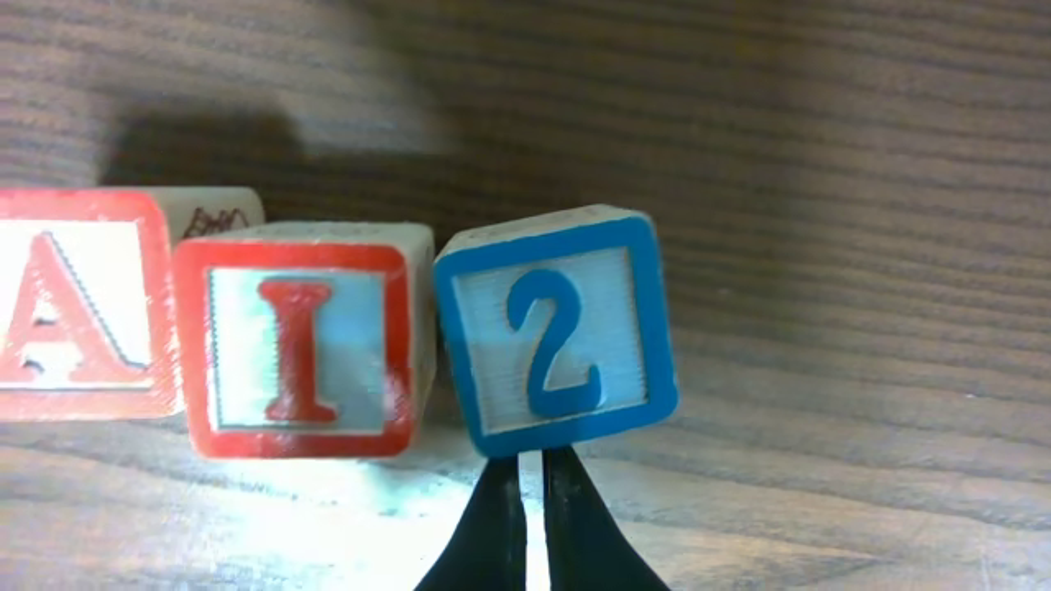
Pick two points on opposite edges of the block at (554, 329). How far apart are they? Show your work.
True size ~ 3.0 cm
Endpoints: (449, 351), (665, 307)
Size in pixels = sqrt((665 - 449)**2 + (351 - 307)**2) = 220 px
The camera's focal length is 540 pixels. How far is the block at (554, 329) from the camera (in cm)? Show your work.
Depth = focal length * true size / size in pixels = 540 * 3.0 / 220 = 7.4 cm
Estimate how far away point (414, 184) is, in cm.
9.6
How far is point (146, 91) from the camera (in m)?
0.091
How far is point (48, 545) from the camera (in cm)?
10.6
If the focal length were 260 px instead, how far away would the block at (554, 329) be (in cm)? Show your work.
Depth = focal length * true size / size in pixels = 260 * 3.0 / 220 = 3.5 cm
